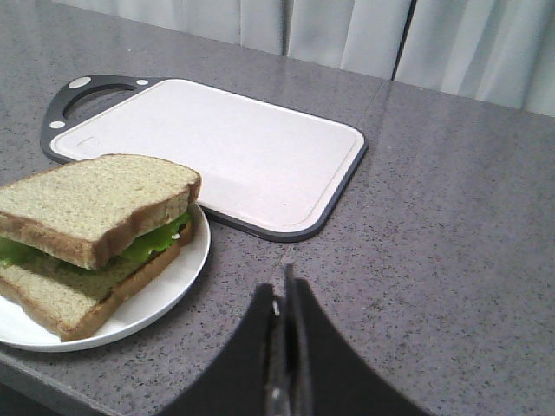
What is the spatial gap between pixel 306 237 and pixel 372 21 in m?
0.452

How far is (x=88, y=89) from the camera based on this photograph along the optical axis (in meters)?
0.552

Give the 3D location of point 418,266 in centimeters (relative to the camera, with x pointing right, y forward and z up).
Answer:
(12.4, 36.9, -5.9)

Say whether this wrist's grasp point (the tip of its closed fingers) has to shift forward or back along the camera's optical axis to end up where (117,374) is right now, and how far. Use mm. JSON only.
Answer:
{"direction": "forward", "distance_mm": 151}

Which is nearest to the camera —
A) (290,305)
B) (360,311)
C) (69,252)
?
(290,305)

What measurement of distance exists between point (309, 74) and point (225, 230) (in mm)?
406

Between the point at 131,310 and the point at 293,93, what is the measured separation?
0.428m

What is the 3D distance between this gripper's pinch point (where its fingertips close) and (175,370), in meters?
0.187

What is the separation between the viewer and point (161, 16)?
816 mm

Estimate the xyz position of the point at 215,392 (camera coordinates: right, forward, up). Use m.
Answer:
(-0.009, 0.067, -0.030)

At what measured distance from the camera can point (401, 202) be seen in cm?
44.1

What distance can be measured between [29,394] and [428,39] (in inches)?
26.26

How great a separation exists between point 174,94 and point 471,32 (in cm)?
44.5

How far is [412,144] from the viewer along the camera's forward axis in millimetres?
545

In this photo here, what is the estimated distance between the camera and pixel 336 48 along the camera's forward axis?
0.737 metres

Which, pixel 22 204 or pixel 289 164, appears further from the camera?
pixel 289 164

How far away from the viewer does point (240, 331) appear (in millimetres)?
87

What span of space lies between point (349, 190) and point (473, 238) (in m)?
0.127

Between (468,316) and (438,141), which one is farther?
(438,141)

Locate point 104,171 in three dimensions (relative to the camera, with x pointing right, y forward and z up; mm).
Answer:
(-135, 341, 21)

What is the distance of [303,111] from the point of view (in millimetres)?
589

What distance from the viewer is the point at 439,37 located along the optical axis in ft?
2.172

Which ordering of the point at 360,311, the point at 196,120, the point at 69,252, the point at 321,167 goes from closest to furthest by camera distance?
the point at 69,252 < the point at 360,311 < the point at 321,167 < the point at 196,120

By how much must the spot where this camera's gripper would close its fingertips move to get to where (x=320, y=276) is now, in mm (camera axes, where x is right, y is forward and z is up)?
(34, 233, -32)

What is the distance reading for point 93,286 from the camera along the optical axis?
0.295 meters

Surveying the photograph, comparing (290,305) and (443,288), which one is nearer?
(290,305)

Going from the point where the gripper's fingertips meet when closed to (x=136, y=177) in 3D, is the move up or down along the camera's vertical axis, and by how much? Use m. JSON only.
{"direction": "up", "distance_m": 0.048}
